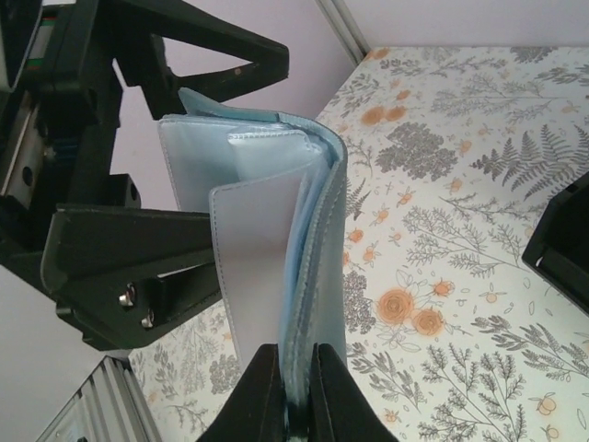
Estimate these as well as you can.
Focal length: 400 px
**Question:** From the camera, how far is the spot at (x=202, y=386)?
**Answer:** 0.528 meters

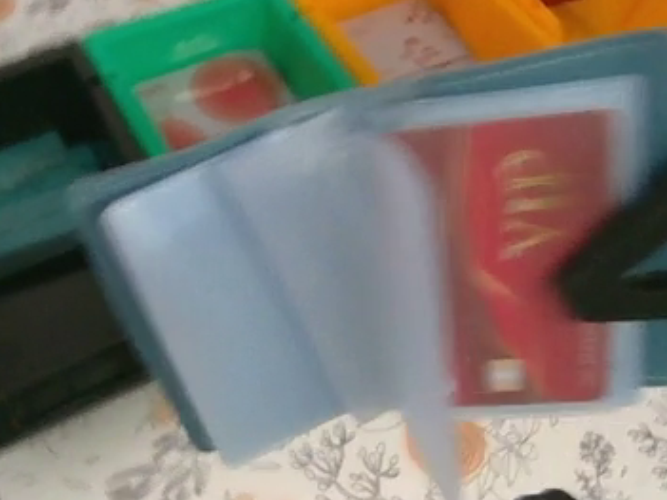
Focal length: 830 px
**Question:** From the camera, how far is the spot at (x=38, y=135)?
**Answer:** 0.457 meters

